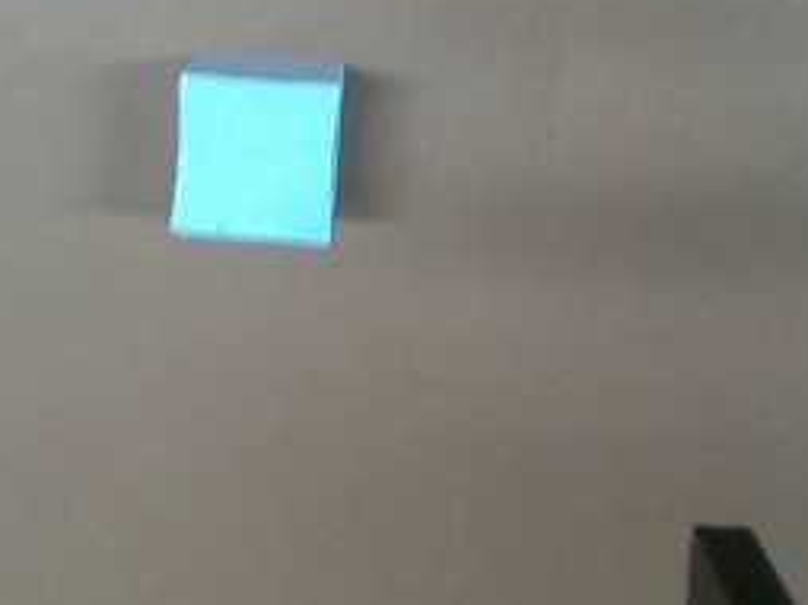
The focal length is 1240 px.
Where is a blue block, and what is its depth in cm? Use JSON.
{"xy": [256, 148], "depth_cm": 45.3}
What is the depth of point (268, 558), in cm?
53.7
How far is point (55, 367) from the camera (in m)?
0.521
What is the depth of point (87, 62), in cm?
50.3
